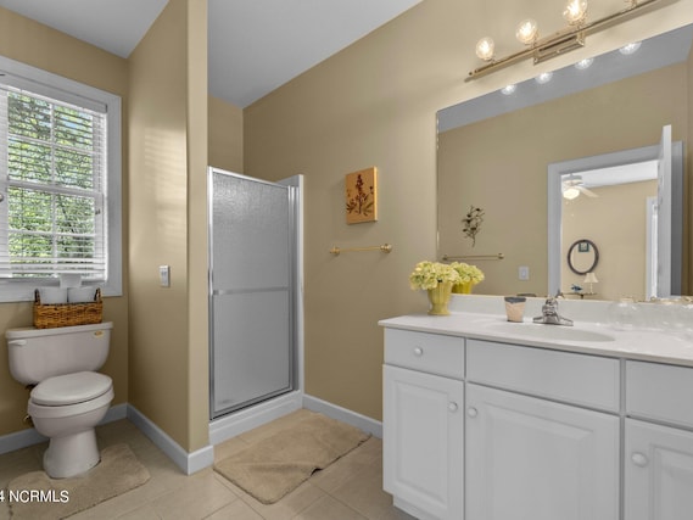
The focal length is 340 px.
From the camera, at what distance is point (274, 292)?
260 cm

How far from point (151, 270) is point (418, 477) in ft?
6.53

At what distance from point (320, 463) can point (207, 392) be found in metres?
0.77

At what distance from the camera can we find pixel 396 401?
1499 millimetres

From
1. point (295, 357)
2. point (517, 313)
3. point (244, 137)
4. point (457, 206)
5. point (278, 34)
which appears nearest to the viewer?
point (517, 313)

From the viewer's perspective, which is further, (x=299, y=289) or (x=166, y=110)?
(x=299, y=289)

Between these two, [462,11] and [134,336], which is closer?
[462,11]

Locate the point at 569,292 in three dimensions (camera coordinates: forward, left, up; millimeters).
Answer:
(1557, -1041, -153)

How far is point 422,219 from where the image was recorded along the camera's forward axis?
2029 millimetres

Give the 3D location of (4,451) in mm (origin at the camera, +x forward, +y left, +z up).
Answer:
(2051, 2073, -1158)

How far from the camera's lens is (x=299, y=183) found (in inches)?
107

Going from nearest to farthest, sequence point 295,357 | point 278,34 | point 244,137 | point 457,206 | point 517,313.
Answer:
1. point 517,313
2. point 457,206
3. point 278,34
4. point 295,357
5. point 244,137

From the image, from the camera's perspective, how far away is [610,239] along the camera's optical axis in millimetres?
1475

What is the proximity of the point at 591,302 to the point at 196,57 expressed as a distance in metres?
2.38

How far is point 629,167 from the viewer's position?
1.42m

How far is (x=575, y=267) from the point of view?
5.11 ft

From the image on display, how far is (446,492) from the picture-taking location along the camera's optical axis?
4.37ft

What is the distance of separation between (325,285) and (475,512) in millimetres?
1650

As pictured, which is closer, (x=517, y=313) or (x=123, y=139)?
(x=517, y=313)

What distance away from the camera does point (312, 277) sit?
2676mm

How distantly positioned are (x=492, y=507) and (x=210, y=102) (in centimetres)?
345

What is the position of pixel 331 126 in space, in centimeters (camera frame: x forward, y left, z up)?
(250, 11, 100)

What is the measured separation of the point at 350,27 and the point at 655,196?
1988 mm
